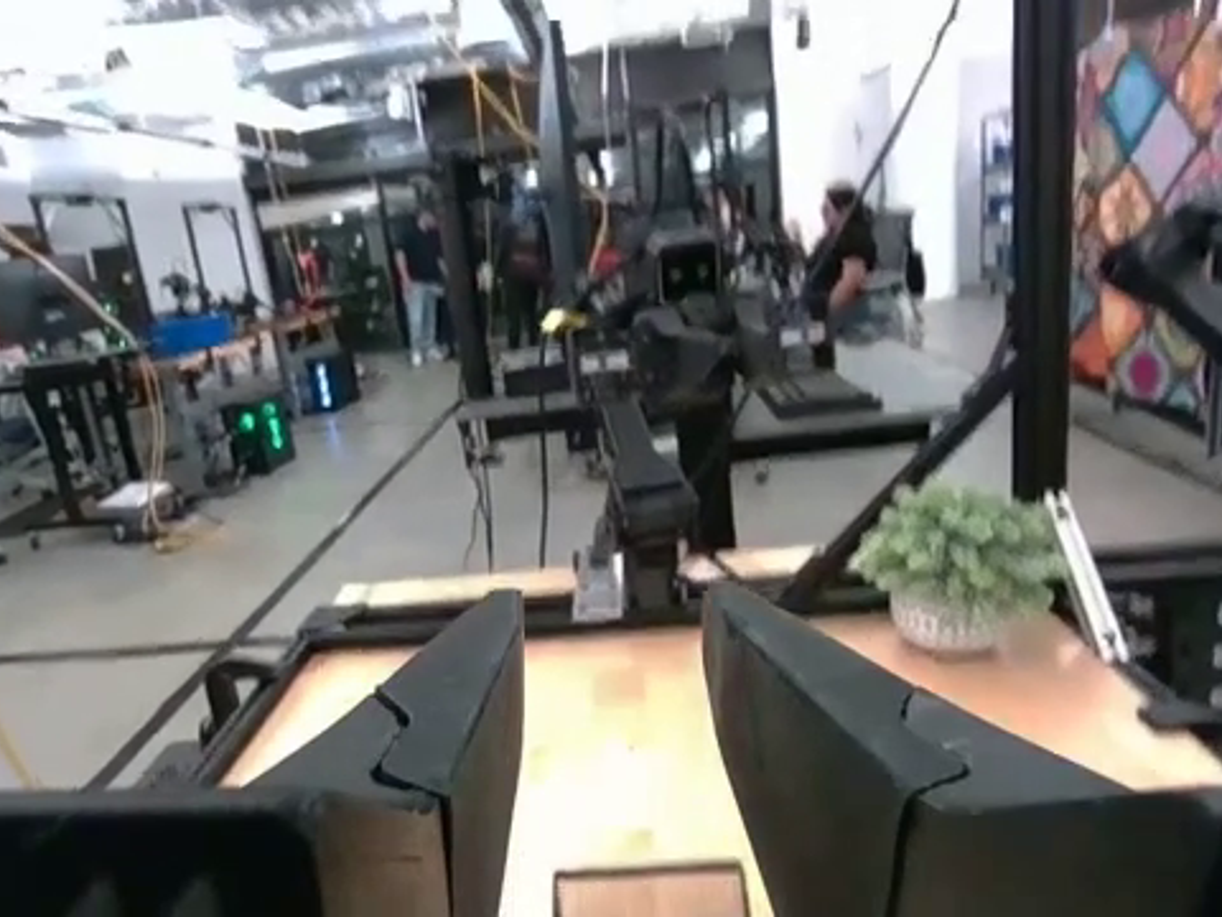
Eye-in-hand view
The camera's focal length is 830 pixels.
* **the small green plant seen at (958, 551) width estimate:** 10 centimeters
